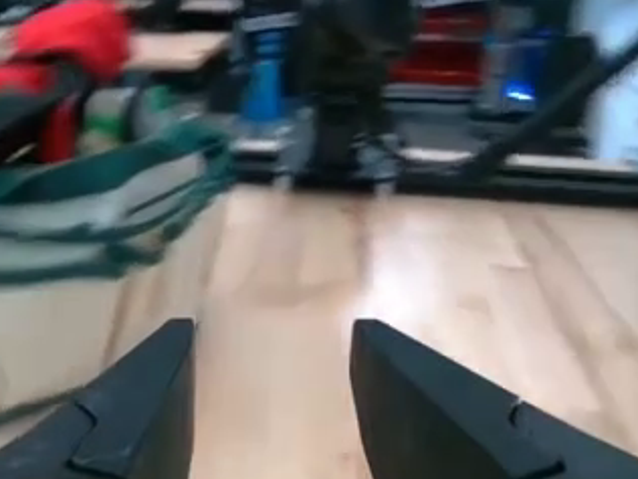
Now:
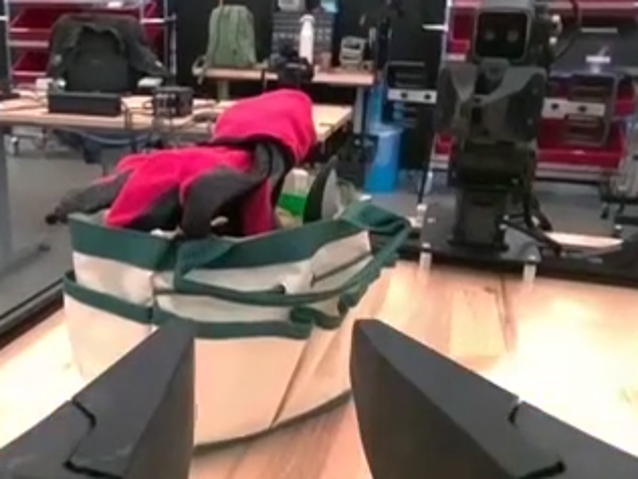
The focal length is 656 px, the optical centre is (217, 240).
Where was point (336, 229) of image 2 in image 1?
[151, 153]
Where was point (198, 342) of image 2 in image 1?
[0, 291]
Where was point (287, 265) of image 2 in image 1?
[95, 197]
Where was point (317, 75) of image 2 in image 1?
[190, 2]
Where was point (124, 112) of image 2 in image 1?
out of view
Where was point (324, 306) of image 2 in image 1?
[142, 240]
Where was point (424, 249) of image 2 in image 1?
[282, 173]
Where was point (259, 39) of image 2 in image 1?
out of view
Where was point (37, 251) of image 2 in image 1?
out of view
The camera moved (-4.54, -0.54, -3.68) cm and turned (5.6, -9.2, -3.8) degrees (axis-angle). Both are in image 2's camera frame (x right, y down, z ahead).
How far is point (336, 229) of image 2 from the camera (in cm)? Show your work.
Same point in image 1: (151, 153)
Lens distortion: small
With the camera's turn undone = (151, 153) rotated by (-5.6, 9.2, 3.8) degrees = (260, 217)
Disparity in x = 260 − 336 = -76 px
Pixels from centre = 260 − 217 = 43 px
Depth = (focal length × move right − pixels from centre × move ahead) ÷ disparity = (656 × (-4.54) − 43 × (-3.68)) ÷ (-76) = (-2978.24 − (-158.24)) ÷ (-76) = -2820 ÷ (-76) = 37.1 cm
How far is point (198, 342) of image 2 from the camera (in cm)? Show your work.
Same point in image 1: (0, 291)
Lens distortion: small
With the camera's turn undone = (0, 291) rotated by (-5.6, 9.2, 3.8) degrees = (105, 342)
Disparity in x = 105 − 198 = -93 px
Pixels from centre = 105 − 217 = -112 px
Depth = (focal length × move right − pixels from centre × move ahead) ÷ disparity = (656 × (-4.54) − (-112) × (-3.68)) ÷ (-93) = (-2978.24 − 412.16) ÷ (-93) = -3390.4 ÷ (-93) = 36.5 cm
